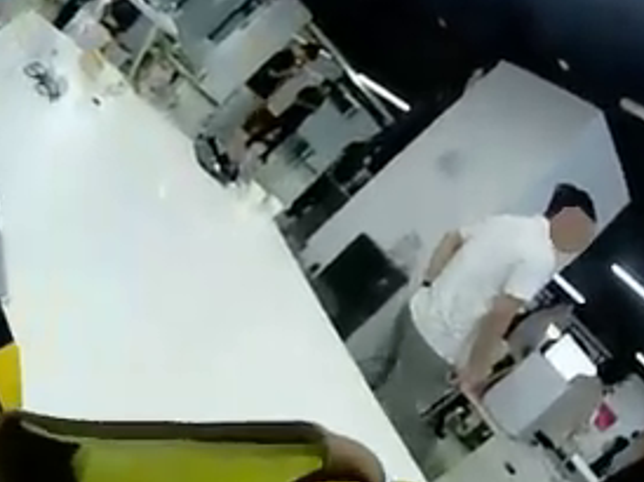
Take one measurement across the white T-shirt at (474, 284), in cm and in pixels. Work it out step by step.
Actual size ≈ 73.0 cm
Edge pixels: (421, 332), (547, 219)
Apparent size = sqrt((547 - 421)^2 + (332 - 219)^2) = 169 px
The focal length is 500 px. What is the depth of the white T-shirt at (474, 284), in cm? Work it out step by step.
Depth = focal length * actual size / apparent size = 500 * 73.0 / 169 = 216.0 cm
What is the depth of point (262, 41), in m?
5.134
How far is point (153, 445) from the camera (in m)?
0.138
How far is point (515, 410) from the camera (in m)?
2.369
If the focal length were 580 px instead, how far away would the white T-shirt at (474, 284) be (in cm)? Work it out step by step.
Depth = focal length * actual size / apparent size = 580 * 73.0 / 169 = 250.5 cm
